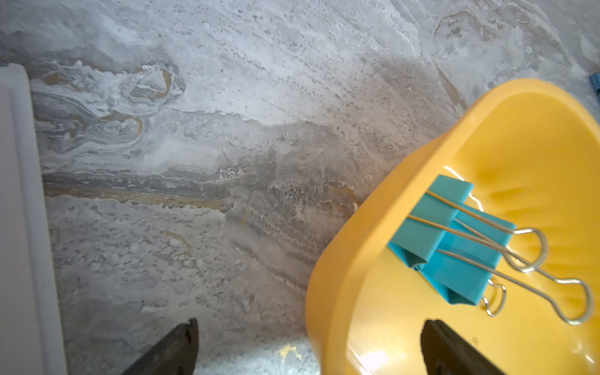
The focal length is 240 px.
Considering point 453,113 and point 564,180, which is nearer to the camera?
point 564,180

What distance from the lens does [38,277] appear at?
99 mm

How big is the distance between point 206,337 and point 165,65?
0.404 feet

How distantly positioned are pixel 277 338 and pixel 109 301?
0.248 ft

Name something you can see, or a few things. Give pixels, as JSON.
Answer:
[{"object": "storage box", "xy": [338, 265]}]

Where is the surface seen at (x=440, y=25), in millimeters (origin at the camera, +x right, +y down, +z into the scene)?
(100, -108, 166)

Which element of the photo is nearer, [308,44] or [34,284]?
[34,284]

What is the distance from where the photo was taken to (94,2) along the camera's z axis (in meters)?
0.117

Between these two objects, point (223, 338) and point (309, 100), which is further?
point (309, 100)

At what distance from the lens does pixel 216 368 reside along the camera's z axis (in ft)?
0.365

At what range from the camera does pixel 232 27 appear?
0.429 feet

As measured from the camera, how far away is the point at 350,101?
0.143m

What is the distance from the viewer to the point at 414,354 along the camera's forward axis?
0.434ft

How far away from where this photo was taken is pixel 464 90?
16.5cm

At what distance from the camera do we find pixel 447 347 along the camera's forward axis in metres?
0.076

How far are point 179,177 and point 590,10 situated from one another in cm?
37.6

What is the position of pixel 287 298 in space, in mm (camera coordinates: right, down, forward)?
(-6, 53, 122)

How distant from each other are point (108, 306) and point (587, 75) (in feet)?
1.244
